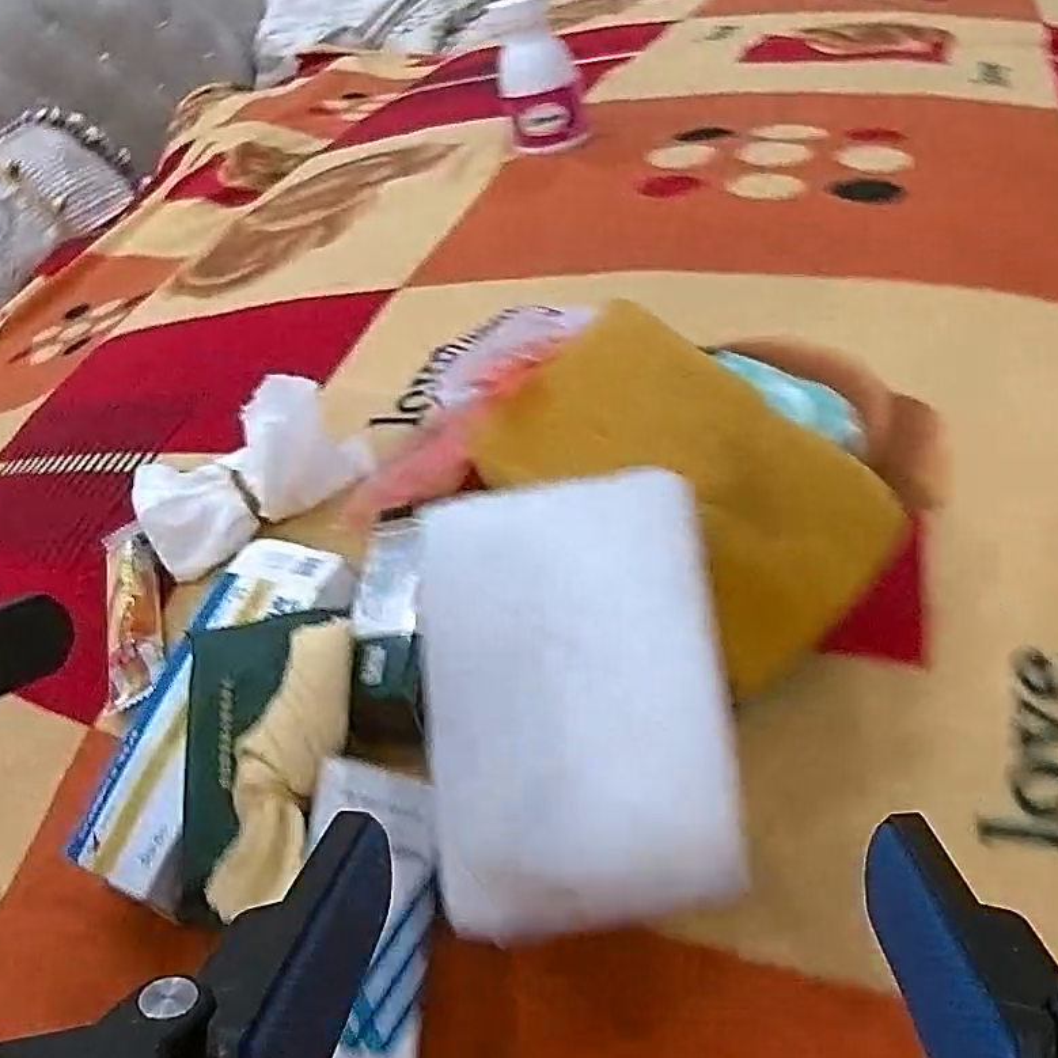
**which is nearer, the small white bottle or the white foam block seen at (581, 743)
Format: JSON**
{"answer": "white foam block"}

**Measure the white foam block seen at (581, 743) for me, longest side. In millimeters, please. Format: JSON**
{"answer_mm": 85}

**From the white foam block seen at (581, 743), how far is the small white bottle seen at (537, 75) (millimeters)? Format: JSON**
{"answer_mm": 456}

